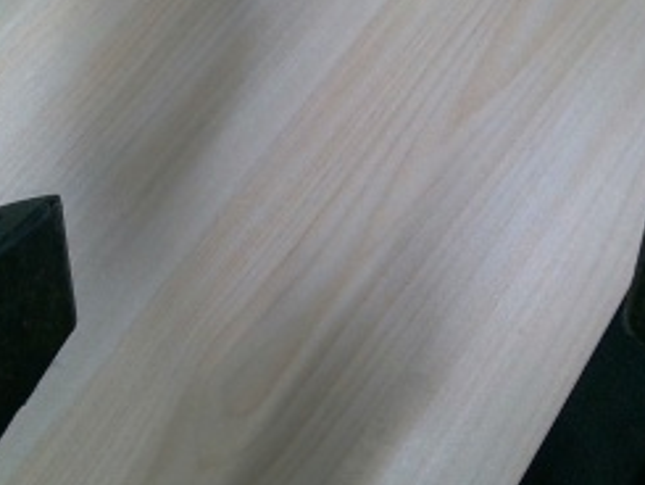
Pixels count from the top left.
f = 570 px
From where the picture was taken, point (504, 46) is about 175 millimeters away.
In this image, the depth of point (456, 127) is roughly 169 millimeters.
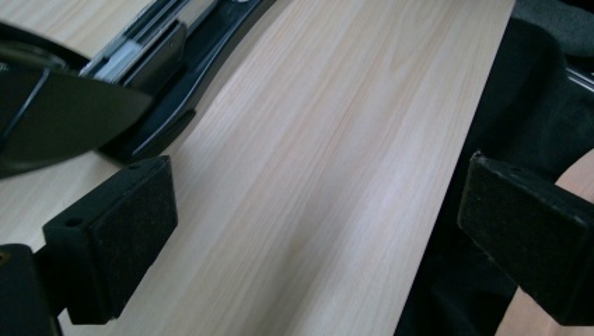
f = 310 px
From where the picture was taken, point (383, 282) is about 170 millimeters away.
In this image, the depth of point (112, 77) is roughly 143 millimeters.
